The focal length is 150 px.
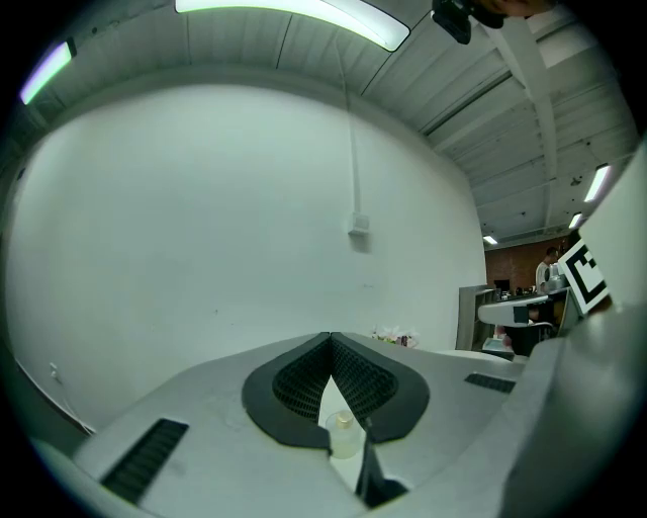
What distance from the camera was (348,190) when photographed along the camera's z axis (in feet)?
2.191

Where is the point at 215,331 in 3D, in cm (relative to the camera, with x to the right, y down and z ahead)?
(-35.4, 23.3, 40.0)

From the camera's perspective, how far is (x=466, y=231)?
118.4cm

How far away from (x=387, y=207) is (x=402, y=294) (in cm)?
45.7

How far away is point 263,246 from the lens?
499mm

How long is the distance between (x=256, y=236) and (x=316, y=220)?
236 mm

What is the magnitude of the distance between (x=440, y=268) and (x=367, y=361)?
1.094 metres

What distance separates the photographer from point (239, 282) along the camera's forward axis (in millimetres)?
453

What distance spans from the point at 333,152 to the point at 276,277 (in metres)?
0.656

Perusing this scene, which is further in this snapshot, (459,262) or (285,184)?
(459,262)

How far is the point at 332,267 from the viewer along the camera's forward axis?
584mm

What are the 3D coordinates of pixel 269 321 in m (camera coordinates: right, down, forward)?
(-0.189, 0.208, 0.470)

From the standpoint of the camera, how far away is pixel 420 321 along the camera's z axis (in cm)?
74.1

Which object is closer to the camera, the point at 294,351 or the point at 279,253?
the point at 294,351

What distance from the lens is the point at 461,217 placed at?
117.6 cm

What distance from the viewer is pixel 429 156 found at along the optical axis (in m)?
1.116

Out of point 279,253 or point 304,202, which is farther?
point 304,202
